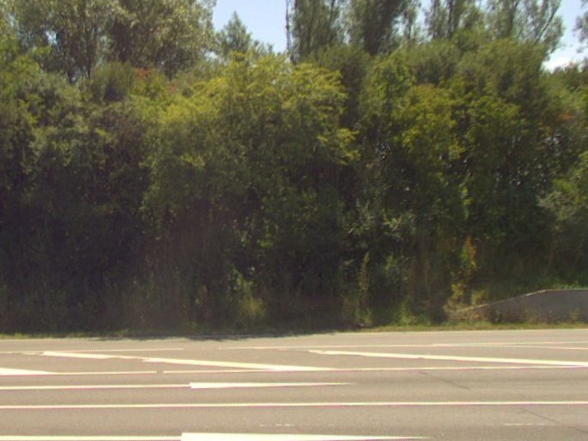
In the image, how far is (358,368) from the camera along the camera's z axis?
1289 cm

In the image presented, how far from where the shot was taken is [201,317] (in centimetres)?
2252

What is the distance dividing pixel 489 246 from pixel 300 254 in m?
5.45

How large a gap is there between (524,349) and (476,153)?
10852 mm

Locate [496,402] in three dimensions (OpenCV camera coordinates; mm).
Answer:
(1969, 1807, 9447)

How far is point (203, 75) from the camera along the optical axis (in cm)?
2864

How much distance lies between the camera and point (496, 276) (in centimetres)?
2475

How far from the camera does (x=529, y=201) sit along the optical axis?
83.0 feet

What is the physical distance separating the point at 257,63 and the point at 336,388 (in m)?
13.5

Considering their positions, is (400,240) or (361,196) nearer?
(400,240)

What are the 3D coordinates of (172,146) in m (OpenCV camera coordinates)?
(-3.08, -1.88, 21.99)

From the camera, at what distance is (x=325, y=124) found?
22.8 metres

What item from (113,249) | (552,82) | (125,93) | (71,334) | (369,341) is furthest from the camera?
(552,82)

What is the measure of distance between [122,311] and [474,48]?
49.3 ft

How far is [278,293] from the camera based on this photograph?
2375cm

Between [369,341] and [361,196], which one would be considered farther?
[361,196]

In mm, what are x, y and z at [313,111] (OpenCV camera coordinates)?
(420, -2646, 22190)

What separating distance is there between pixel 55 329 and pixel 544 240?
13.2 meters

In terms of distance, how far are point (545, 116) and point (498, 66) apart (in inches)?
75.1

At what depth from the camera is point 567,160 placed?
2701 centimetres

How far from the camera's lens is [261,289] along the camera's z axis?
23.8m

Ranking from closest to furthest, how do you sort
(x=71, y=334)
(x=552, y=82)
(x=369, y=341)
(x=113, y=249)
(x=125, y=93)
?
(x=369, y=341) → (x=71, y=334) → (x=113, y=249) → (x=125, y=93) → (x=552, y=82)
